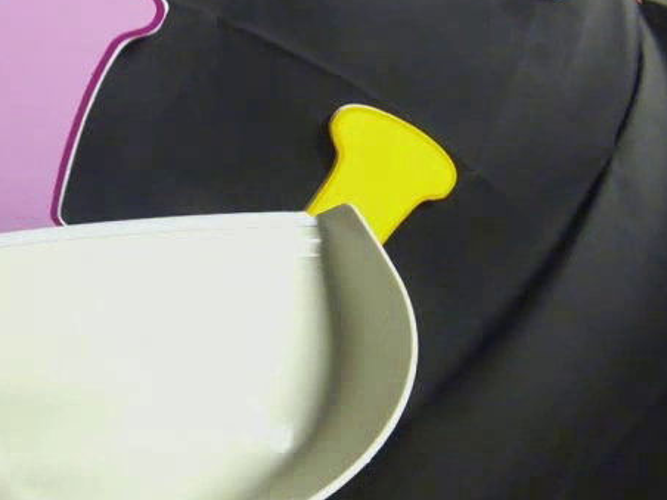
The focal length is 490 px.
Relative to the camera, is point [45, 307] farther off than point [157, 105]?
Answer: no
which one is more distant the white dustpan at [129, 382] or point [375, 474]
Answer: point [375, 474]
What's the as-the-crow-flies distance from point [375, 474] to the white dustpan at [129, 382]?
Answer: 56.7 centimeters
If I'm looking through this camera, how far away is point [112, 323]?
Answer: 16.2 centimeters
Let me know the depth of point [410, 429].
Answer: 61.9 centimeters
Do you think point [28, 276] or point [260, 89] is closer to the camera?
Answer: point [28, 276]
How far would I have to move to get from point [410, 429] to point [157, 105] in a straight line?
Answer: 56.0 centimeters
